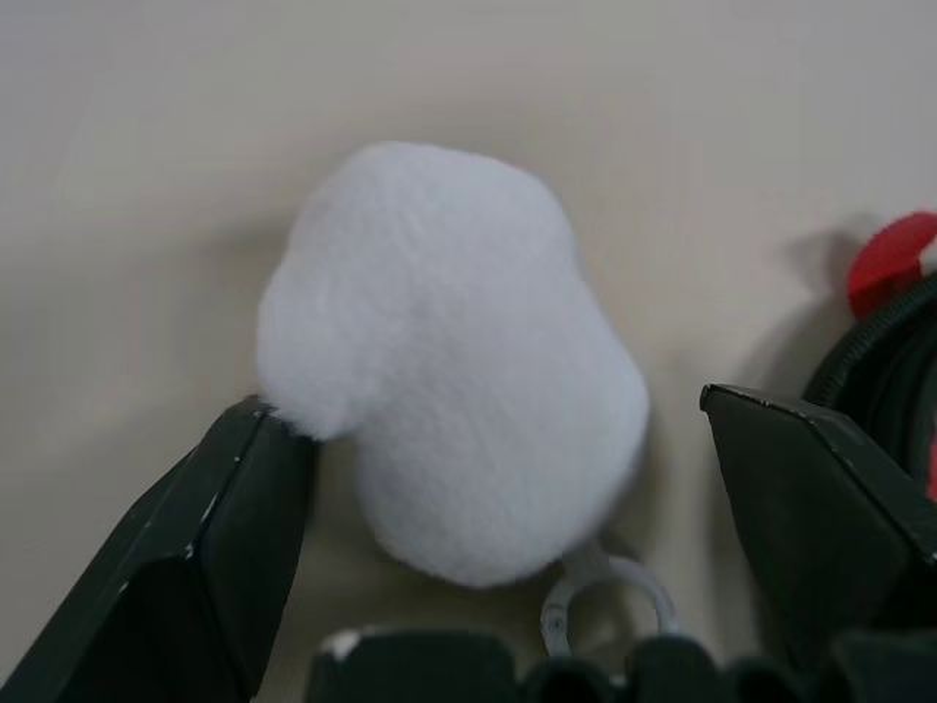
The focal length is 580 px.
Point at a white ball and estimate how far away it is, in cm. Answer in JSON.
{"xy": [456, 359], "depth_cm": 7.9}
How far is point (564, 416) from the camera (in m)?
0.08
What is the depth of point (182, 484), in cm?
6.6
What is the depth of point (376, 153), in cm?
8.7
